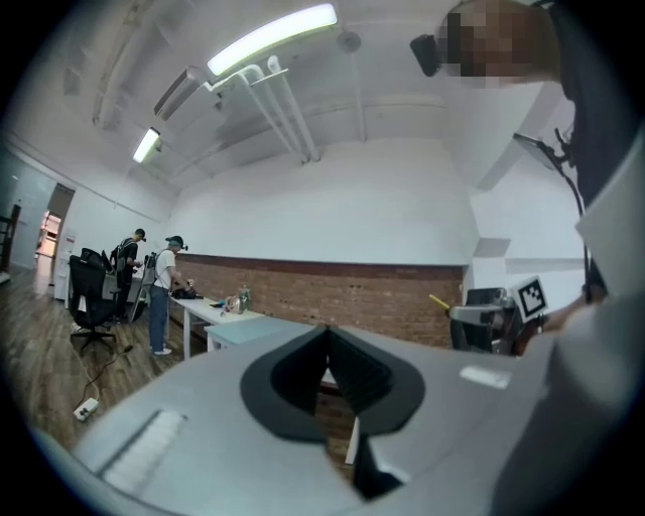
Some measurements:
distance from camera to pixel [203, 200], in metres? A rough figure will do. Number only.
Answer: 2.40
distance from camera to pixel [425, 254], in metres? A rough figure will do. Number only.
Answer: 1.21
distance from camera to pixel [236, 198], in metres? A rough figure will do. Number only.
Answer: 2.07
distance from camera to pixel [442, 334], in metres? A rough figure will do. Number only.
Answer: 1.12
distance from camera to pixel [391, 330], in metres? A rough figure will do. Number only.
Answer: 1.27
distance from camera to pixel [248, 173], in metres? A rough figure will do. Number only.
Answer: 2.13
